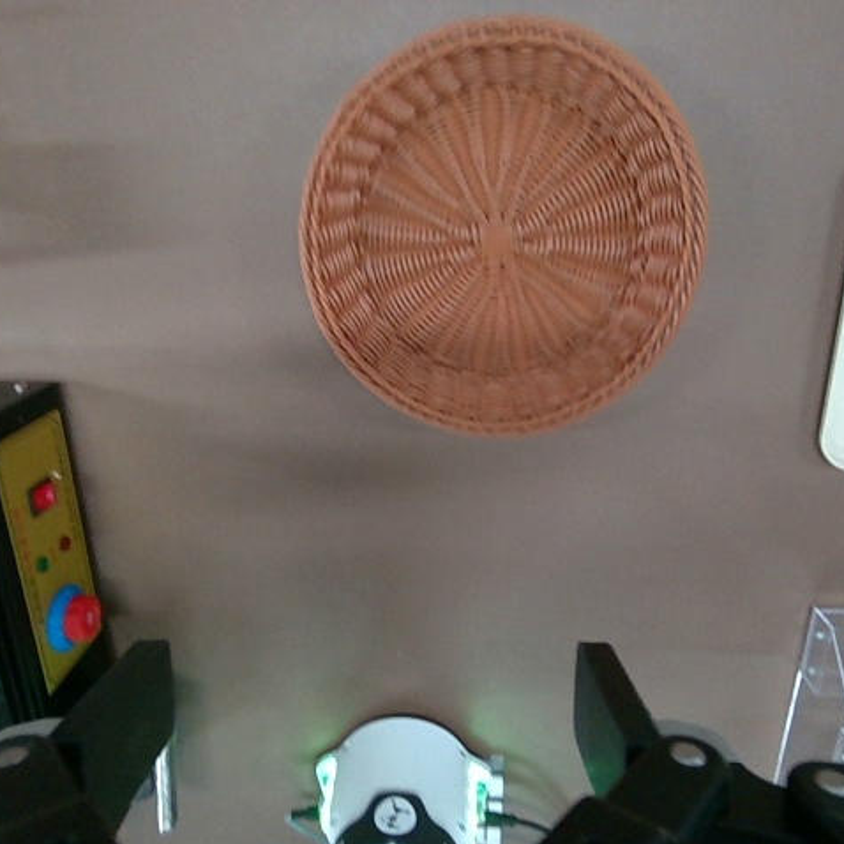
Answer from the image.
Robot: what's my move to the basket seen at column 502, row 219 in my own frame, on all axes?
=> right: 2.8 inches / up: 6.1 inches / forward: 15.6 inches
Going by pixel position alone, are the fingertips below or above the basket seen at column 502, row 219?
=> below
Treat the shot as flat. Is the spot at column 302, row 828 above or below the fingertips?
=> below
